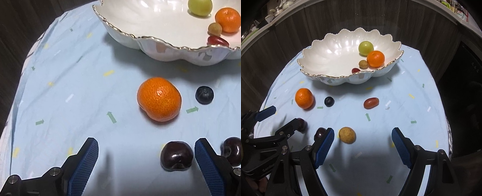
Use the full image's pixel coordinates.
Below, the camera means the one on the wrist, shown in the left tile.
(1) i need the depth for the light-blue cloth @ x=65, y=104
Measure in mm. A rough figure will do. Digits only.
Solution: 200
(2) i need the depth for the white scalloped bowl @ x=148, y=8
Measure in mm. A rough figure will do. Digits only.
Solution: 283
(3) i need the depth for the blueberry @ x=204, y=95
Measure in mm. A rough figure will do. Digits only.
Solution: 158
